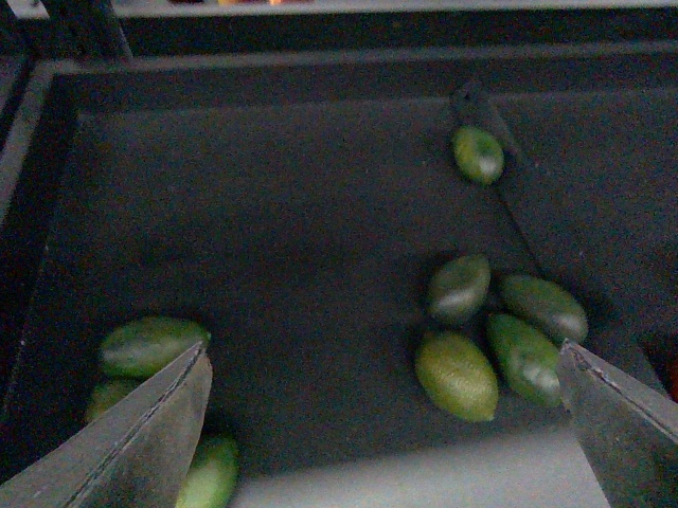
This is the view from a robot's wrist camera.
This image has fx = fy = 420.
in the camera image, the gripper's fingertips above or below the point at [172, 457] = Above.
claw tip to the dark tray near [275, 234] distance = 0.445 meters.
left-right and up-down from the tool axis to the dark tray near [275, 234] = Left: 0.090 meters, down: 0.170 meters.
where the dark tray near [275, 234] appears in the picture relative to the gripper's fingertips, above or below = Above.
